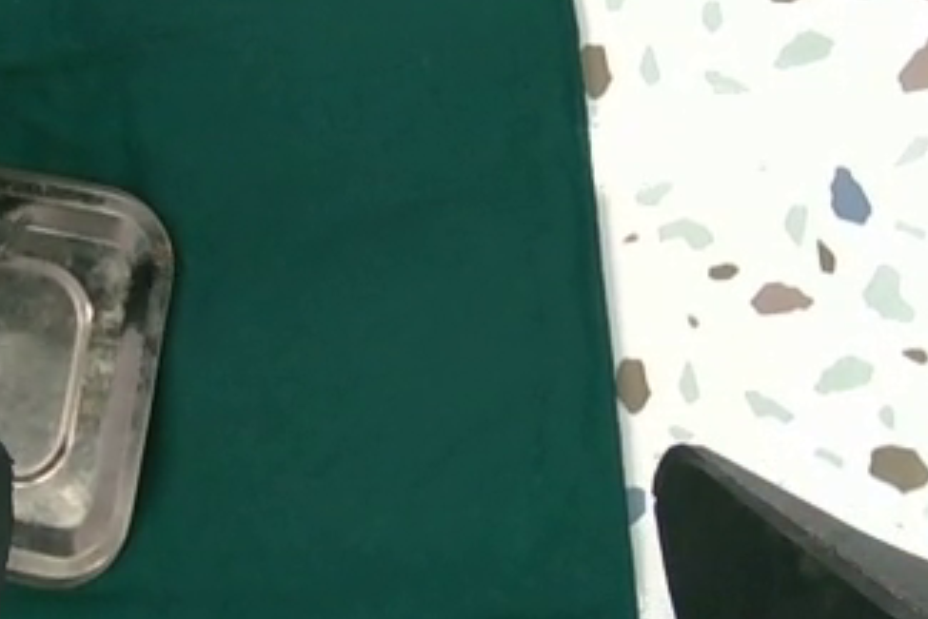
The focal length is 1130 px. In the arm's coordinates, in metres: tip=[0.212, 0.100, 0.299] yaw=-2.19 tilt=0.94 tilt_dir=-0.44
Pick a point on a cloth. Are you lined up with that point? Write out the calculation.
Cloth: at (309, 52)
Spot straight below the gripper: (513, 419)
Offset right in the picture: about -0.078 m
Offset up in the picture: about 0.144 m
Picture right, in the arm's axes = (cos(yaw), sin(yaw)) = (cos(-2.19), sin(-2.19)) = (-0.580, -0.814)
Picture up, in the arm's axes = (-sin(yaw), cos(yaw)) = (0.814, -0.580)
Move = offset right * picture right + offset up * picture up = -0.078 * (-0.580, -0.814) + 0.144 * (0.814, -0.580) = (0.162, -0.020) m
New position = tip + move = (0.212, 0.100) + (0.162, -0.020) = (0.374, 0.080) m
Length of the move = sqrt(0.162^2 + (-0.020)^2) = 0.163 m
Lined up (within 0.02 m)? 0.163 >= 0.02, so no
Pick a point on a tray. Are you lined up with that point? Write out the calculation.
Tray: at (7, 306)
Spot straight below the gripper: (513, 419)
Offset right in the picture: about -0.209 m
Offset up in the picture: about 0.045 m
Picture right, in the arm's axes = (cos(yaw), sin(yaw)) = (cos(-2.19), sin(-2.19)) = (-0.580, -0.814)
Picture up, in the arm's axes = (-sin(yaw), cos(yaw)) = (0.814, -0.580)
Move = offset right * picture right + offset up * picture up = -0.209 * (-0.580, -0.814) + 0.045 * (0.814, -0.580) = (0.158, 0.144) m
New position = tip + move = (0.212, 0.100) + (0.158, 0.144) = (0.370, 0.244) m
Length of the move = sqrt(0.158^2 + 0.144^2) = 0.214 m
Lined up (within 0.02 m)? 0.214 >= 0.02, so no
